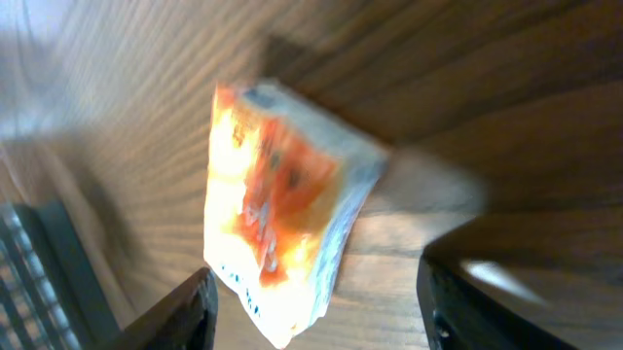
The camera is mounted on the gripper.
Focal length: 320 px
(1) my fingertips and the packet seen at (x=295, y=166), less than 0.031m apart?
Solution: No
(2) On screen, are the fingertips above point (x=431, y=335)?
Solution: Yes
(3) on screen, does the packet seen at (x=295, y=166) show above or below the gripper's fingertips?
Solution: Above
